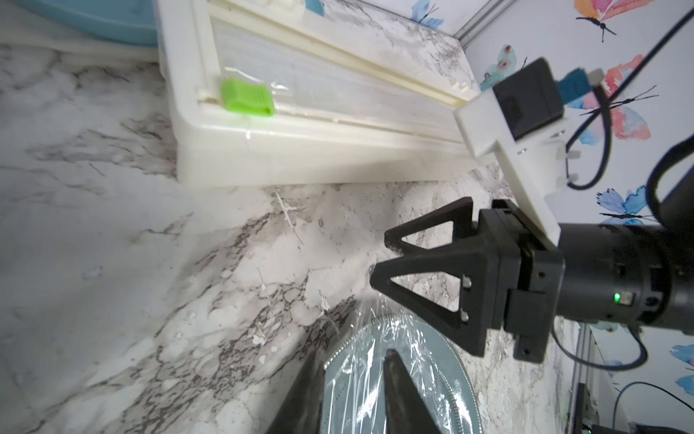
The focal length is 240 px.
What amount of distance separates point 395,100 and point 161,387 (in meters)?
0.240

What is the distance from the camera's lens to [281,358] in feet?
0.561

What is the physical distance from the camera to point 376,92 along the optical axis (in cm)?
19.2

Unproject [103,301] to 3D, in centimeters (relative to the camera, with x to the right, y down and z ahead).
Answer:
(-12.9, 3.9, 12.6)

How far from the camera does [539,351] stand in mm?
121

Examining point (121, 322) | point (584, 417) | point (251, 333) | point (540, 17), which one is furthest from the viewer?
point (540, 17)

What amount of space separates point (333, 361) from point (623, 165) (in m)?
0.712

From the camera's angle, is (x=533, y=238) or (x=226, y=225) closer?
(x=533, y=238)

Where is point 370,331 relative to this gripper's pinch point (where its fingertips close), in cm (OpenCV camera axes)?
(1.7, 3.6, 11.0)

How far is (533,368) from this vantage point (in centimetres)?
39.5

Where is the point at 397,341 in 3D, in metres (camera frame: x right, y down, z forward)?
(0.043, 0.101, 0.219)

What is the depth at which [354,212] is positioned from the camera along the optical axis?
0.808 feet

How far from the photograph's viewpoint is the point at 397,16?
1.481 ft

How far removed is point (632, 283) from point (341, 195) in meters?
0.200

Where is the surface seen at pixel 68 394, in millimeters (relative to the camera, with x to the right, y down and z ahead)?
(-131, 75, 112)

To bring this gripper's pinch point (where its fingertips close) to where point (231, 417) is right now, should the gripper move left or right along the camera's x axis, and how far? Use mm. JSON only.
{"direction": "left", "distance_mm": 72}

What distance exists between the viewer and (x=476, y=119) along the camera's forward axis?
0.123 metres

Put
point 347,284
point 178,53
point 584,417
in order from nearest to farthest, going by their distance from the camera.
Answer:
point 178,53 → point 347,284 → point 584,417

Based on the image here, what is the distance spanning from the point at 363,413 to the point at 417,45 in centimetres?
52.5

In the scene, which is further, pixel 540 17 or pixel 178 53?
pixel 540 17

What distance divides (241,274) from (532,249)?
176 millimetres

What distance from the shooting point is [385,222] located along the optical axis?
27.0 centimetres

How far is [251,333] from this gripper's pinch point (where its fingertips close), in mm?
98

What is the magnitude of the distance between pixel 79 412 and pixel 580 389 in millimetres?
714

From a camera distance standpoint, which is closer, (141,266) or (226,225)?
(141,266)

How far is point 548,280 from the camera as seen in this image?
0.117 meters

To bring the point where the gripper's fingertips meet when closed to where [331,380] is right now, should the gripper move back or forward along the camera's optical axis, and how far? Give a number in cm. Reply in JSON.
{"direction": "forward", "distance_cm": 7.6}
